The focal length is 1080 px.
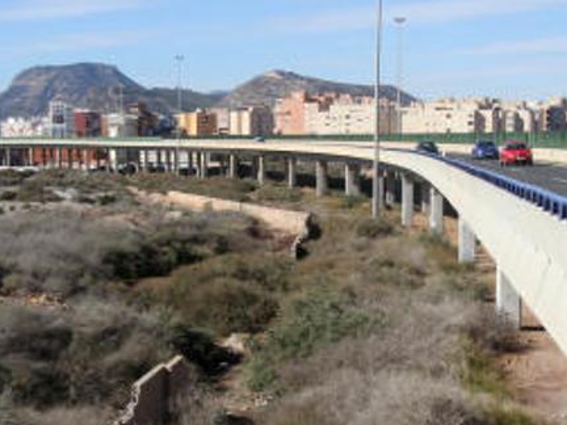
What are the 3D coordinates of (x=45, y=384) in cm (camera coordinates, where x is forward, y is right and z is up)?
(2162, -482, -349)

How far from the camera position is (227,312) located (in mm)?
31224

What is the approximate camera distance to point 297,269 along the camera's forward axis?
40885mm

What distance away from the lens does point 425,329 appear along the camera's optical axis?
23392mm

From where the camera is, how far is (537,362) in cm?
2364

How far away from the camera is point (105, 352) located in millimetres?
24048

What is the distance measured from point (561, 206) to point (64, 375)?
37.0 feet

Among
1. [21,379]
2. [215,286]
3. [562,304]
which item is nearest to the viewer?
[562,304]

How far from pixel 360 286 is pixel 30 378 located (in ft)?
44.2

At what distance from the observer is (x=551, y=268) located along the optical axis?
15.8 metres

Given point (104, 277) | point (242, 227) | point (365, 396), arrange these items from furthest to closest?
1. point (242, 227)
2. point (104, 277)
3. point (365, 396)

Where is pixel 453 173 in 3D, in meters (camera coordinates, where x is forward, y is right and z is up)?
(33.67, 5.25, 1.19)

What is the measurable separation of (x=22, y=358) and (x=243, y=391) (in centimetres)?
474

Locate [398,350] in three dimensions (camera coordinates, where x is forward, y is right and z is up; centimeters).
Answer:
(2119, 225, -272)

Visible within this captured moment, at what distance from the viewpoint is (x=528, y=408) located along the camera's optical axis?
63.8 ft

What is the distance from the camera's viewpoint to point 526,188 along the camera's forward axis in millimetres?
19755

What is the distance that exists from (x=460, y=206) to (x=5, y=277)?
614 inches

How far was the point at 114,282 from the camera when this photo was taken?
3971cm

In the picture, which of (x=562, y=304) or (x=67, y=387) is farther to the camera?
(x=67, y=387)

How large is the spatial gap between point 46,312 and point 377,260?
50.9ft

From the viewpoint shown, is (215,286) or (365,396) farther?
(215,286)

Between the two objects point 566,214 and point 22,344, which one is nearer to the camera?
point 566,214

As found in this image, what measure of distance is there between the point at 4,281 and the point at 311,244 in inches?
731
